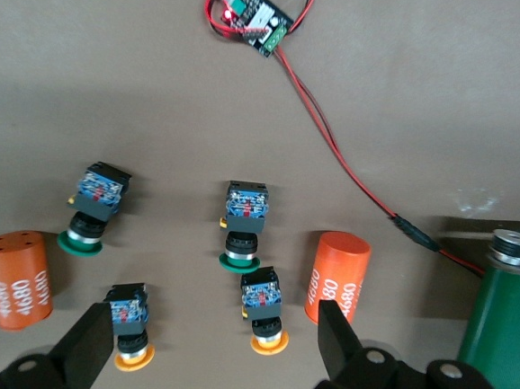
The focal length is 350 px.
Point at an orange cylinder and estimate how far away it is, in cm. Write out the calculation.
Location: (15, 254)
Opposite edges: (11, 233), (27, 325)
Size in pixels = √((27 − 11)² + (325 − 233)²) = 93 px
Physical size ≈ 8.6 cm
Distance from the camera = focal length × physical size ÷ size in pixels = 350 × 8.6 ÷ 93 = 32.4 cm
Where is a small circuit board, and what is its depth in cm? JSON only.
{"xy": [253, 13], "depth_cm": 27.0}
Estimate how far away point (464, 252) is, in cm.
34.8
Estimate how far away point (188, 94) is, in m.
0.298
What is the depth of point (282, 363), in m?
0.385
